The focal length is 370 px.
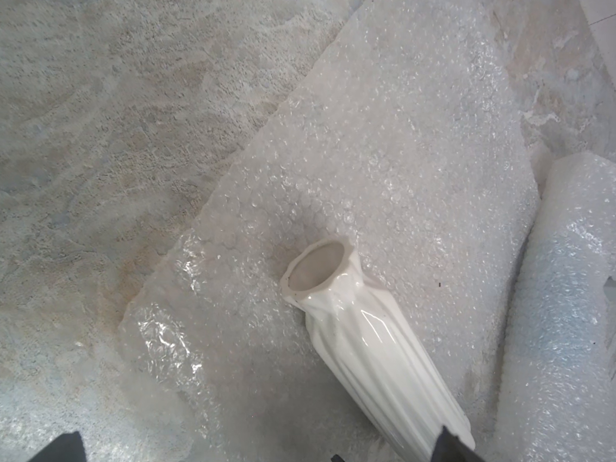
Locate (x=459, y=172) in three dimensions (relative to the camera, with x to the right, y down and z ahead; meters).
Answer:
(0.129, -0.048, 0.336)

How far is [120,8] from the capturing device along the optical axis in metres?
0.17

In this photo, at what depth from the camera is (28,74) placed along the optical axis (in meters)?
0.14

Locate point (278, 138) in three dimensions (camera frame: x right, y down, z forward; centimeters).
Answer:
(-2.0, -5.3, 22.3)

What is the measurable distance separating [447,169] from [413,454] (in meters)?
0.21

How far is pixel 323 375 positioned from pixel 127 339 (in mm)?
132

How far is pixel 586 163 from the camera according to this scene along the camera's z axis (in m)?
0.42

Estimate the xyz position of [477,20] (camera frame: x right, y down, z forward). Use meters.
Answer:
(0.148, -0.176, 0.344)

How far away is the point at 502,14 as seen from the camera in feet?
1.21

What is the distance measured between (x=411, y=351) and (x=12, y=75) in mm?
240

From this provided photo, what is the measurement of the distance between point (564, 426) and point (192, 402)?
0.36 m

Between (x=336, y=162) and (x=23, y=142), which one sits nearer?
(x=23, y=142)

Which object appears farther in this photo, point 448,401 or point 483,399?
point 483,399

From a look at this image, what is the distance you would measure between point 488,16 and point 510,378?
322 mm

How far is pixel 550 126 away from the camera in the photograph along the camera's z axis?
436 mm

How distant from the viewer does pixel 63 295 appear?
0.511 ft

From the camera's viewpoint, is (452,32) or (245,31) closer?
(245,31)

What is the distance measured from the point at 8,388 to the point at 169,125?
0.14 m

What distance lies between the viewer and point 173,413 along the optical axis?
189 millimetres

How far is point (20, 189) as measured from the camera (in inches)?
5.70

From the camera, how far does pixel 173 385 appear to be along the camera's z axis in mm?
188

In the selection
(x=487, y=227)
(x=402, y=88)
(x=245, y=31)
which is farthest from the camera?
(x=487, y=227)

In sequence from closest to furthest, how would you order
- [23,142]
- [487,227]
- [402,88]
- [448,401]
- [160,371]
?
[23,142] < [160,371] < [448,401] < [402,88] < [487,227]
